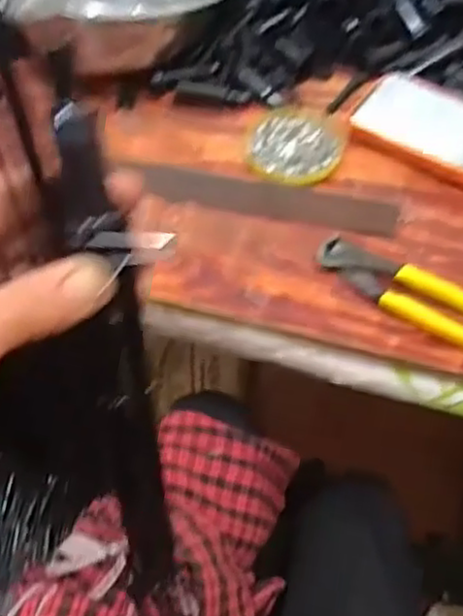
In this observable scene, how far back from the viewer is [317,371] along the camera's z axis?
557 millimetres

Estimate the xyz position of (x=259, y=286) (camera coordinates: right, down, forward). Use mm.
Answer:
(20, -14, 553)

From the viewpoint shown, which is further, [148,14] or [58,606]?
[148,14]

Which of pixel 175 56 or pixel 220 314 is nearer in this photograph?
pixel 220 314

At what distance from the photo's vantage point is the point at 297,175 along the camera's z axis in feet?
2.038

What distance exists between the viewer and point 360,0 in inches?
28.02

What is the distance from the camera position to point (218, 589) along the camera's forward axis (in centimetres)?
50.4

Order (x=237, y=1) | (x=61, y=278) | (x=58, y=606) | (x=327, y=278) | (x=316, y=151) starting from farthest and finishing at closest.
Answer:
(x=237, y=1), (x=316, y=151), (x=327, y=278), (x=58, y=606), (x=61, y=278)

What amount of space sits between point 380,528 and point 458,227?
0.878ft

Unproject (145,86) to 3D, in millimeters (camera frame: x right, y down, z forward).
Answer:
(-87, -208, 683)

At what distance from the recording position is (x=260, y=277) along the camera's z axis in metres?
0.559

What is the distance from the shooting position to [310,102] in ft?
2.207

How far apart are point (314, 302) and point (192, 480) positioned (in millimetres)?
184

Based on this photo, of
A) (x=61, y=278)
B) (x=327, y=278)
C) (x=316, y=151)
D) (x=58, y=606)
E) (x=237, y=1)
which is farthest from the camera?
(x=237, y=1)

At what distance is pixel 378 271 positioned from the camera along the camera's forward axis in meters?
0.549

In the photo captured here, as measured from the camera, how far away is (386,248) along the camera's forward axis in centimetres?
58.1

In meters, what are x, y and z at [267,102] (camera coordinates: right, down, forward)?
(0.028, -0.184, 0.668)

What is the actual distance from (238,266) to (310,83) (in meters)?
0.223

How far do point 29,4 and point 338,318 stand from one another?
0.442 m

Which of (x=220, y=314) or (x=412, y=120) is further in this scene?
(x=412, y=120)

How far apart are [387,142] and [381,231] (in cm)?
9.4

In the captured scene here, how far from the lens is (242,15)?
712 millimetres

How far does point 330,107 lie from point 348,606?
1.468ft
